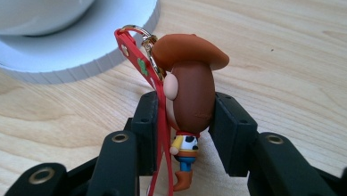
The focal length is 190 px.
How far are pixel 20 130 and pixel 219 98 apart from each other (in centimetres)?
13.7

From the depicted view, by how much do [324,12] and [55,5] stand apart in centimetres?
22.4

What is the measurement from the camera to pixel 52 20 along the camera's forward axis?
131mm

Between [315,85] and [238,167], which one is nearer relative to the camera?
[238,167]

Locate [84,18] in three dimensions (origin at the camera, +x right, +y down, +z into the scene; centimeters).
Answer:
(-7.7, -6.9, 16.6)

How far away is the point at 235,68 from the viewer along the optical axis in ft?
0.50

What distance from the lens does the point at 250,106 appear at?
0.14m

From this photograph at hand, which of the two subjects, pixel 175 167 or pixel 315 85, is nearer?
pixel 175 167

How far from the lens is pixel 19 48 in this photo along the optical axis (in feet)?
0.50

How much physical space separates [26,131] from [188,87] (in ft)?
0.40

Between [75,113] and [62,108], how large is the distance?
0.037ft

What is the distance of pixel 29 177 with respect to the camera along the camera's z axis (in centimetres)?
5.2

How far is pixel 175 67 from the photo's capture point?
91 mm

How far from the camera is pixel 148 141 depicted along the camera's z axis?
0.07 metres

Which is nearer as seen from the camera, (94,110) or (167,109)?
(167,109)

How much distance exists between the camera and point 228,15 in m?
0.18

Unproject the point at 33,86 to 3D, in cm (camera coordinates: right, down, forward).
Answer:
(-11.0, -0.9, 15.0)
